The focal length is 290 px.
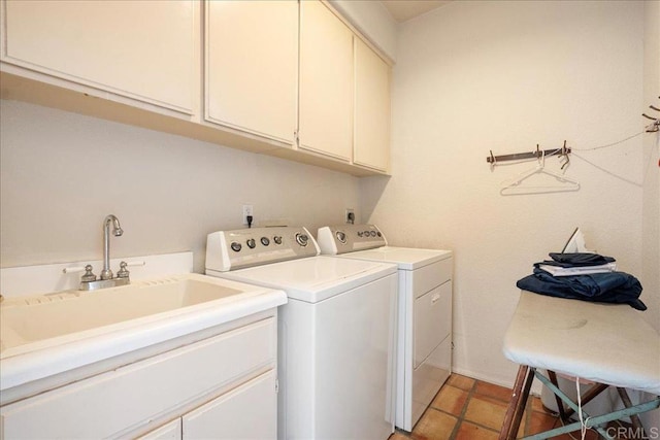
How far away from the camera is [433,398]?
6.08 ft

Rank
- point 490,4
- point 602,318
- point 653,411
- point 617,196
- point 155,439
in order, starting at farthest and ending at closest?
point 490,4, point 617,196, point 653,411, point 602,318, point 155,439

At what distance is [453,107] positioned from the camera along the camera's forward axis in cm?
217

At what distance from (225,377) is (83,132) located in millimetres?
1035

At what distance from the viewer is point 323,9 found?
5.47ft

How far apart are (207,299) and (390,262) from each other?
91 centimetres

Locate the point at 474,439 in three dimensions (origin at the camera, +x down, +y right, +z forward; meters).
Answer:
(1.15, 0.76, 1.51)

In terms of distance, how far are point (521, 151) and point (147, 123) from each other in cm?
215

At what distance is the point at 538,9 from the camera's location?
1.86m

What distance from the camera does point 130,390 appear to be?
66cm

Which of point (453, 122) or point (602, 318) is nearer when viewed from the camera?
point (602, 318)

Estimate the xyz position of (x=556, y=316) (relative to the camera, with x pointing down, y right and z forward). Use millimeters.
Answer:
(342, 800, 1017)

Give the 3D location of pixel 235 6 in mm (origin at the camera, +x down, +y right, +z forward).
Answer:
(-893, -395, 1204)

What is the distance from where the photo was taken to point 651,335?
87cm

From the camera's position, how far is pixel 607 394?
163cm

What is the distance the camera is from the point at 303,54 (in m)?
1.55

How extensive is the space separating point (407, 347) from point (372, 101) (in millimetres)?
1699

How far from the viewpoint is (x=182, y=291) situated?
4.05 ft

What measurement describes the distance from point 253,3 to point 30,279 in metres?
1.37

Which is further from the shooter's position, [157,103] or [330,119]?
[330,119]

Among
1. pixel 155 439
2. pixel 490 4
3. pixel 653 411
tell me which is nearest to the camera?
pixel 155 439

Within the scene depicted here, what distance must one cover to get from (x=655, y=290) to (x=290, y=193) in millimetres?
1993
